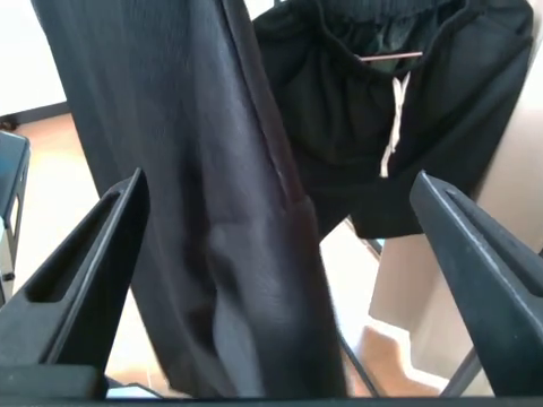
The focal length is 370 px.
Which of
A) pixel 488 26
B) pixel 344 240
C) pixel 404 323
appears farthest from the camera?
pixel 344 240

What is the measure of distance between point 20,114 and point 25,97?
0.400 ft

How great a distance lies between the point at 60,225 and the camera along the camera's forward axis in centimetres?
160.1

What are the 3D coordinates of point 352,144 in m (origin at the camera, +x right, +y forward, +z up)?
(0.128, 0.588, 0.095)

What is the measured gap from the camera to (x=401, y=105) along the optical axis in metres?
0.525

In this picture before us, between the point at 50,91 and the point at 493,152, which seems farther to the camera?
the point at 50,91

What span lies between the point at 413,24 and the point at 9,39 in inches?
89.79

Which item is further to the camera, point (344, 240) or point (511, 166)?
point (344, 240)

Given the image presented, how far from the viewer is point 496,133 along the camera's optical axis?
0.588 metres

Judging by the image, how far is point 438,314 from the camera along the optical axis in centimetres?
92.8

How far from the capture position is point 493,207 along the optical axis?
0.670 metres

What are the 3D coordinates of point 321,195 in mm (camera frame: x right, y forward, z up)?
(89, 656, 15)

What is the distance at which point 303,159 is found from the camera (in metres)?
0.608

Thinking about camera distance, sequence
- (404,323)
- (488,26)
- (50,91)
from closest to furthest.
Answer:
(488,26)
(404,323)
(50,91)

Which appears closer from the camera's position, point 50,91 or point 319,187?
point 319,187

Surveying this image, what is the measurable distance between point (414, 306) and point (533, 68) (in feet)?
2.131

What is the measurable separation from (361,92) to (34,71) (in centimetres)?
227.1

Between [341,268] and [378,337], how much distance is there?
0.287m

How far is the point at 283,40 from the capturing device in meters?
0.498

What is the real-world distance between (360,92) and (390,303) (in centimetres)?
70.6

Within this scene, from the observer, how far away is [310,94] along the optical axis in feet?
1.770

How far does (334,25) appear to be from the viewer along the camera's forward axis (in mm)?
504

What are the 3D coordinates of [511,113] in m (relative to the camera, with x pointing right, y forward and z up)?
(0.367, 0.567, 0.137)
